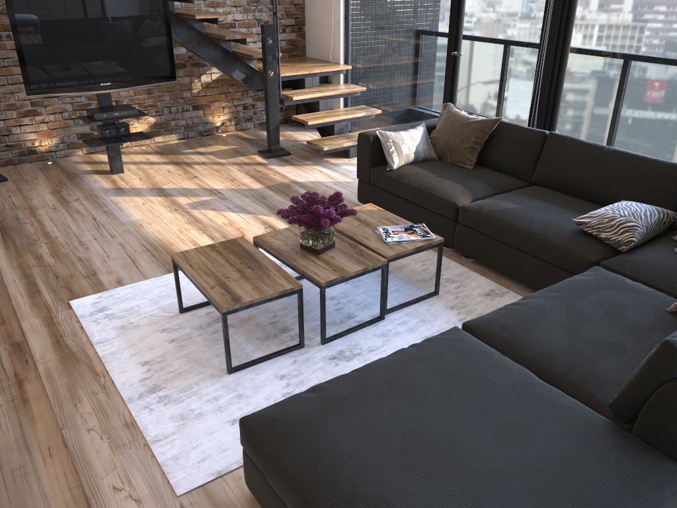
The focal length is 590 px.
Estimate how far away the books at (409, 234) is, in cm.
320.6
